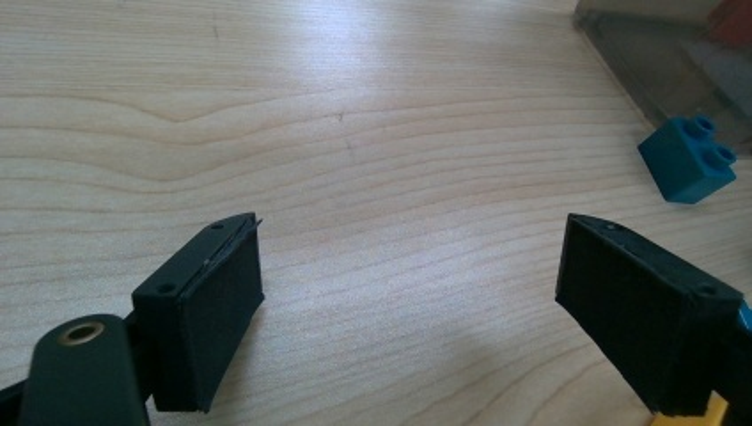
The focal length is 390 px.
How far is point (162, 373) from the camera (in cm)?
6.2
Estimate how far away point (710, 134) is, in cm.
15.8
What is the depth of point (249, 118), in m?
0.137
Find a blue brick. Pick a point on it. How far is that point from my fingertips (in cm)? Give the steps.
Where the fingertips would meet: pixel (411, 234), depth ≈ 11.2 cm
Blue brick: pixel (690, 160), depth ≈ 15.4 cm
Forward = object depth - fingertip depth = 15.4 - 11.2 = 4.2 cm
Right of the fingertips ≈ 11.8 cm
Down from the fingertips ≈ -2.8 cm
Straight-line distance = sqrt(forward^2 + right^2 + down^2) = sqrt(4.2^2 + 11.8^2 + (-2.8)^2) = 12.8 cm
